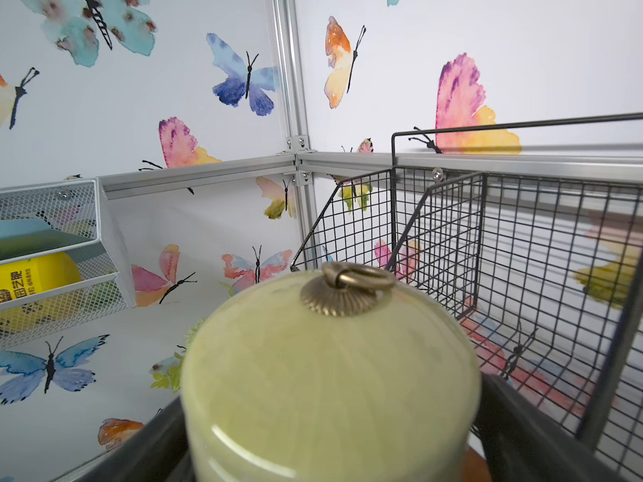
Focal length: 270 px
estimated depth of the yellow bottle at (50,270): 0.299 m
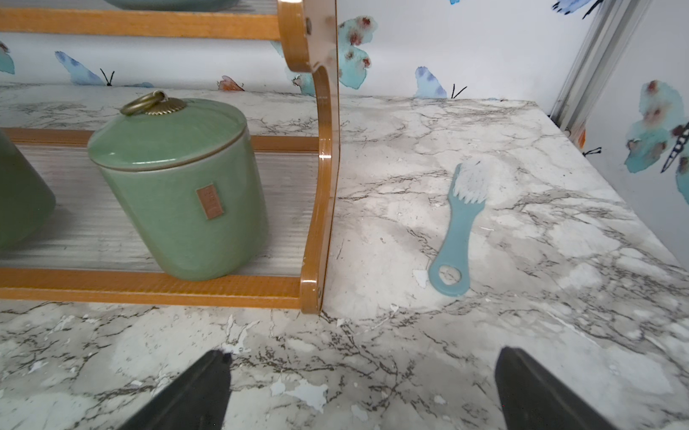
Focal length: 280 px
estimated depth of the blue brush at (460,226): 0.248 m
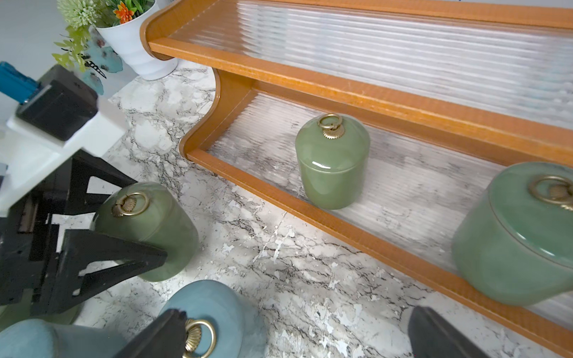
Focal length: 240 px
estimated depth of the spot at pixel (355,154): 0.221 m
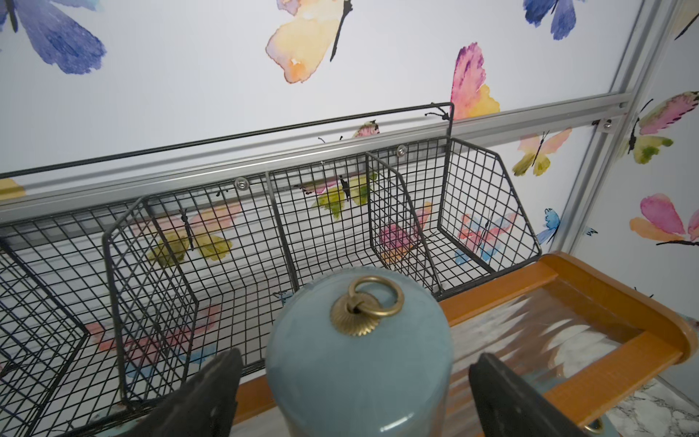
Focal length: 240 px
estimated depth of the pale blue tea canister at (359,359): 0.092 m
